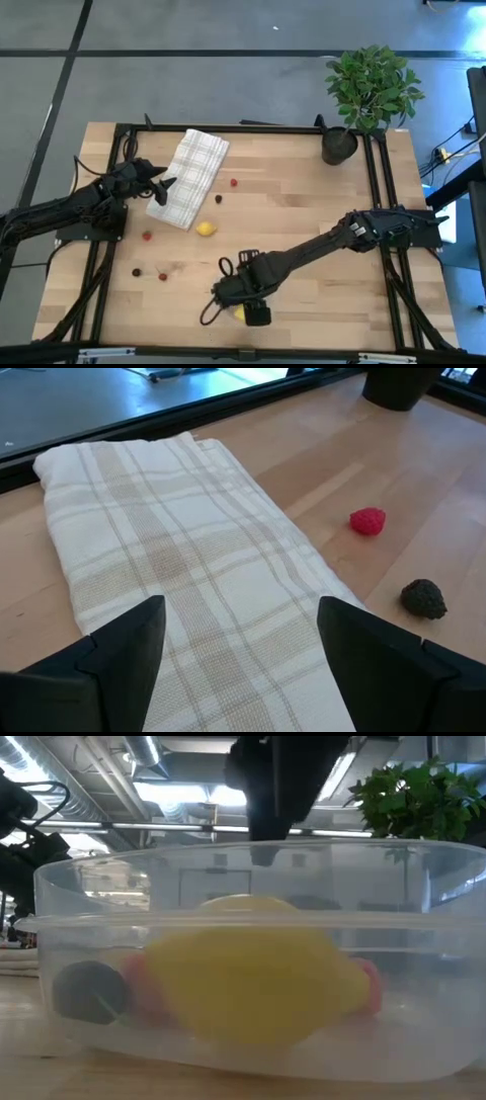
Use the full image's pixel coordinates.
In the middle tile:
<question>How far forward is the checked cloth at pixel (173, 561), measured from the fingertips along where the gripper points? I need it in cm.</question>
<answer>11.3 cm or so.</answer>
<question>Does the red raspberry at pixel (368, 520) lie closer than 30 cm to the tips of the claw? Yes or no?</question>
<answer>yes</answer>
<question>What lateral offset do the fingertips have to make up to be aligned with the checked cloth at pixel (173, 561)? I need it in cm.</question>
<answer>Roughly 3.3 cm to the left for the checked cloth at pixel (173, 561).</answer>
